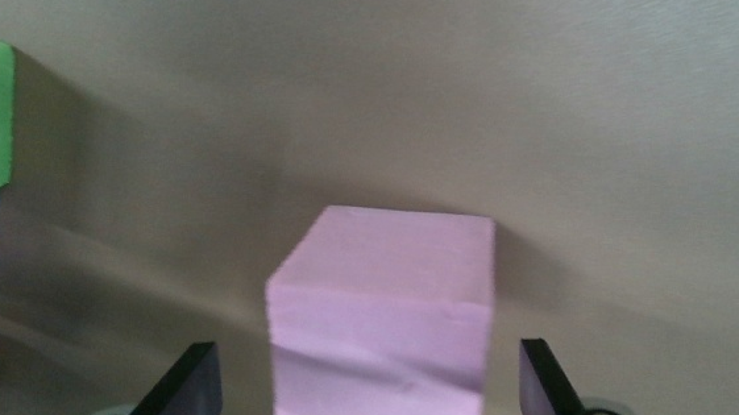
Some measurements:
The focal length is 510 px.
The sideways correction needed to align the end effector with the pink block at pixel <383, 351> is 0.5 centimeters right.
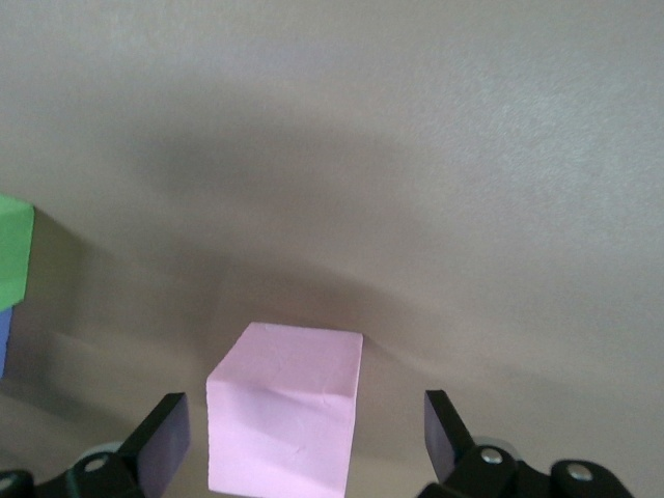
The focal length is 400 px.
The sideways correction needed to align the end effector with the pink block at pixel <285, 420> is 0.8 centimeters left.
